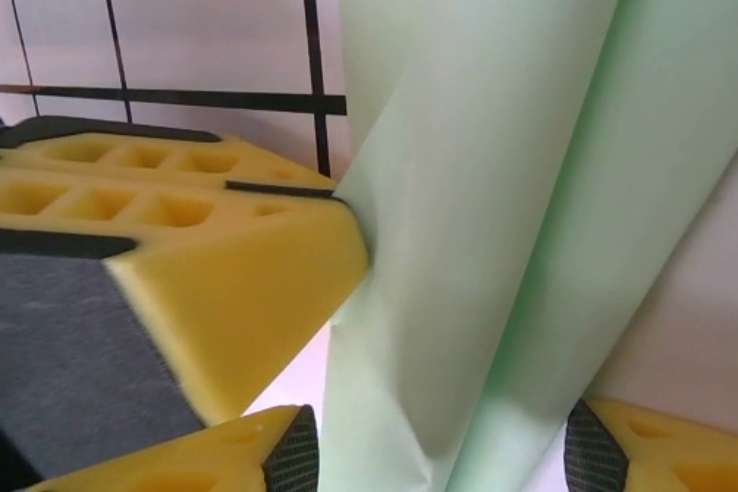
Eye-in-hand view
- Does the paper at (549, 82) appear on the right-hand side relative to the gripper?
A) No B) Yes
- B
